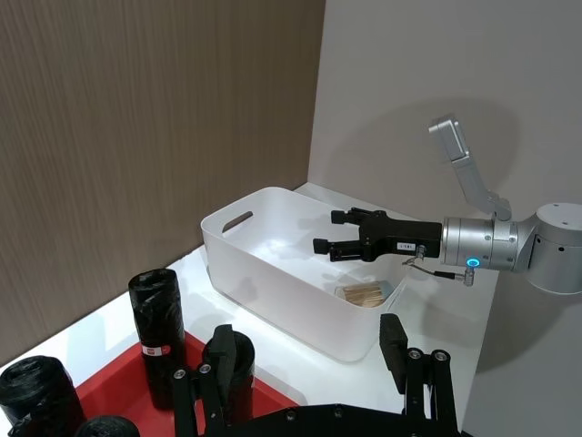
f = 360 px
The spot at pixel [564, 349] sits 74.7 cm from the camera.
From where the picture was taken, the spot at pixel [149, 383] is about 37.8 cm away.
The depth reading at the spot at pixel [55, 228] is 44.0 cm.
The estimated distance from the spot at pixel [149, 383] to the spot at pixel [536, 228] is 43.2 cm.
